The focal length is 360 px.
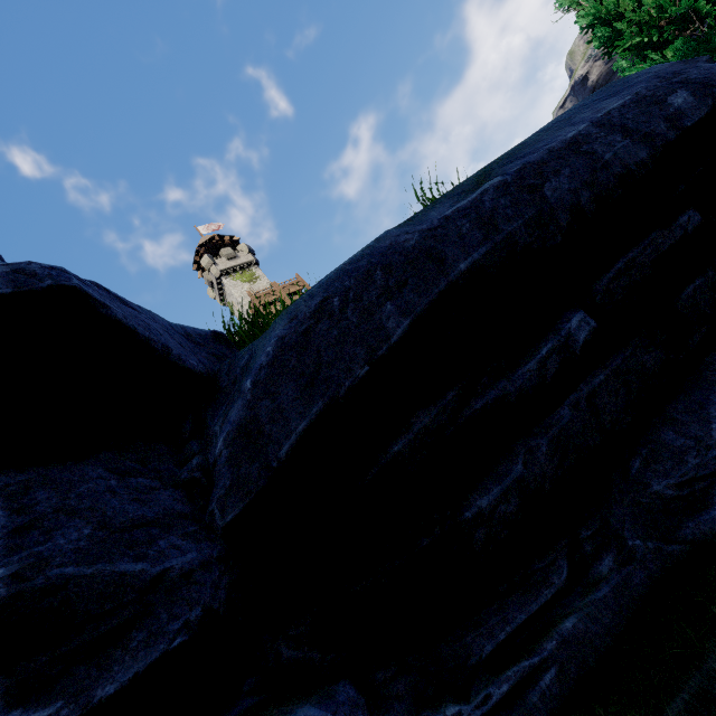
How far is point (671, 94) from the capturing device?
101 inches

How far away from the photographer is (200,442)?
2.49 metres

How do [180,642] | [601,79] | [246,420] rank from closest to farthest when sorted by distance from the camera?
[180,642], [246,420], [601,79]

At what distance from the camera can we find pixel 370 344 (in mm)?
1988

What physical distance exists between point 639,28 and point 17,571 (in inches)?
589

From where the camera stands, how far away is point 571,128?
2.68 m

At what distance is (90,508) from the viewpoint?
1521mm

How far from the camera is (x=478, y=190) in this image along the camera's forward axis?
7.66 ft

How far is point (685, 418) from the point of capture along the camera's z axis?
2.72 metres

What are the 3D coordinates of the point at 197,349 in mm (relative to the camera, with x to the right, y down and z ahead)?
(-1357, -71, 3025)

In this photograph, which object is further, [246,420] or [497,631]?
[497,631]

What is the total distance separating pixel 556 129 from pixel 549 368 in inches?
82.0

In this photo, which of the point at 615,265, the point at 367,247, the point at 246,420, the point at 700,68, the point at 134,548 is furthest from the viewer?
the point at 700,68

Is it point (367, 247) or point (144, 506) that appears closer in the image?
point (144, 506)

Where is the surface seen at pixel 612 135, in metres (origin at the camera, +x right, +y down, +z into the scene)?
(1.72, -1.50, 2.42)

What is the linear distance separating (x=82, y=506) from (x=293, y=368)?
44.0 inches

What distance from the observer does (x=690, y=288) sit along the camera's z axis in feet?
9.11

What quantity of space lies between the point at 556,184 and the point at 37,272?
2.79m

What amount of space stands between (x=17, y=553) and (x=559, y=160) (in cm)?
341

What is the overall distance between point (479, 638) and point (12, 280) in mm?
3473

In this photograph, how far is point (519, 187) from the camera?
228cm

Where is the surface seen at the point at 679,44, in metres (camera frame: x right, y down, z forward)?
(7.03, -6.85, 7.82)

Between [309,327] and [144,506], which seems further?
[309,327]
